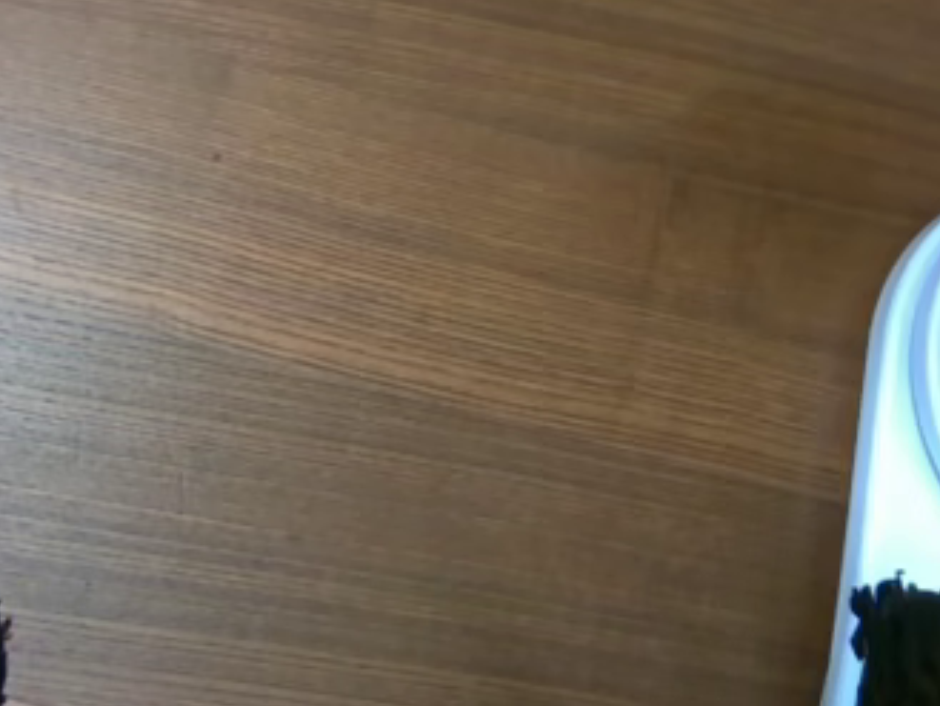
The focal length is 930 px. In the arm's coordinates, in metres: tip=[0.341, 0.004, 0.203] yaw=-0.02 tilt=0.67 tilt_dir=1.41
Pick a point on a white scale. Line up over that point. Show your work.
White scale: pixel (938, 527)
Spot straight below the gripper: (374, 537)
Gap right in the picture ≈ 0.186 m
Gap up in the picture ≈ 0.005 m
Picture right, in the arm's axes = (cos(yaw), sin(yaw)) = (cos(-0.02), sin(-0.02)) = (1.000, -0.020)
Picture up, in the arm's axes = (-sin(yaw), cos(yaw)) = (0.020, 1.000)
Move = gap right × picture right + gap up × picture up = 0.186 × (1.000, -0.020) + 0.005 × (0.020, 1.000) = (0.186, 0.001) m
Goal = tip + move = (0.341, 0.004) + (0.186, 0.001) = (0.527, 0.005) m
Distance to move = √(0.186² + 0.001²) = 0.186 m
Already lined up (within 0.02 m)? 0.186 ≥ 0.02, so no
